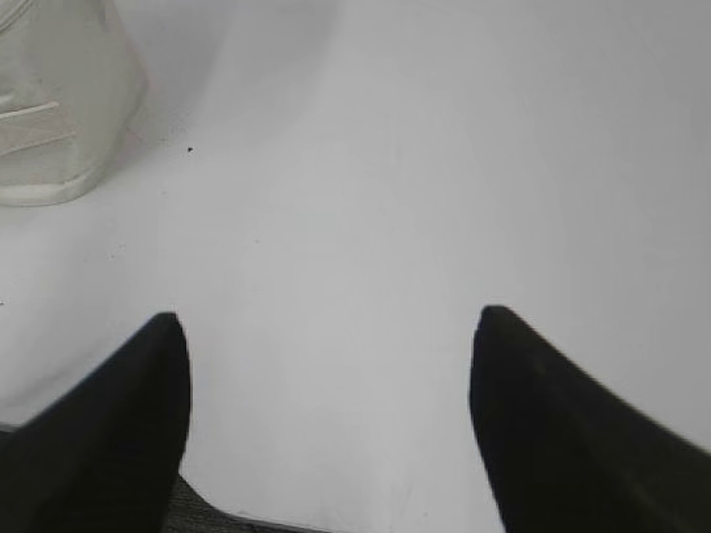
Prompt: lateral/vertical alignment correction for the bag at (30, 80)
In mm, please.
Response: left by 158, up by 1

Prompt: How far ahead of the fingertips is the bag at (30, 80), measured along the gripper's pointing direction? In mm, please. Just the number.
Response: 256

